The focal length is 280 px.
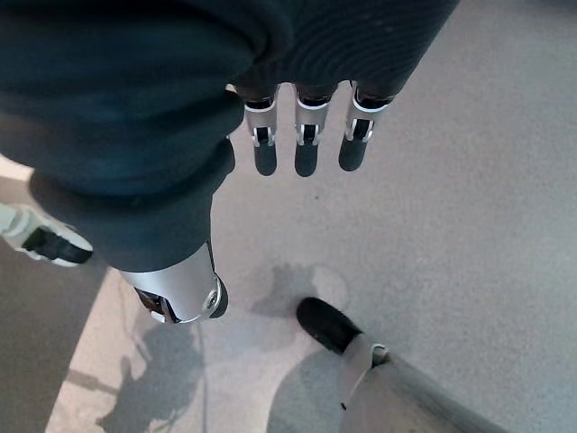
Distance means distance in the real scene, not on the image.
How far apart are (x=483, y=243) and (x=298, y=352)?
44.0 cm

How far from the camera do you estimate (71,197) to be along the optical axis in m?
0.077

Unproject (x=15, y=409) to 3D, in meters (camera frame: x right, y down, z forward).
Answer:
(-0.508, 0.349, 0.547)

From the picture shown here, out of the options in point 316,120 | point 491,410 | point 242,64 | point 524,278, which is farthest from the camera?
point 524,278

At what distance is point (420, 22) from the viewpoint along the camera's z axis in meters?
0.073

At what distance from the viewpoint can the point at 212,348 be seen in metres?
0.558

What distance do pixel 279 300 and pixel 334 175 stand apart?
30.2cm

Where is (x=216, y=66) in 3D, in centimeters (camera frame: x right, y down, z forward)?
(-1.3, -3.6, 6.2)

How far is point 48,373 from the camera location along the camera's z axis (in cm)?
56.3

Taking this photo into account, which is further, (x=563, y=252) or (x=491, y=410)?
(x=563, y=252)

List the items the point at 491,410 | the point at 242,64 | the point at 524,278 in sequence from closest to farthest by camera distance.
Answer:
the point at 242,64, the point at 491,410, the point at 524,278

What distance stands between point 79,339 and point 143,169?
2.182 feet

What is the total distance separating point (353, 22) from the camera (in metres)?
0.070

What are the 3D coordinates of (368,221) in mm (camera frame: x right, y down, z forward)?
(200, -20, 612)

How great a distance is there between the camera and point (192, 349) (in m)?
0.559

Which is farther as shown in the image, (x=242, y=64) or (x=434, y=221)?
(x=434, y=221)

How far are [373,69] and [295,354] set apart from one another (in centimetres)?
54.1

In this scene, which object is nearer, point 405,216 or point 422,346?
point 422,346

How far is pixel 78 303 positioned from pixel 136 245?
2.094ft

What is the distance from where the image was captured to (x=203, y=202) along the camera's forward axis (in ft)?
0.313

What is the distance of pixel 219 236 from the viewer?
615mm

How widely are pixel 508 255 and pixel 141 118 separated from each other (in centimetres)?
73.0

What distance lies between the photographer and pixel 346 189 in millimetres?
633
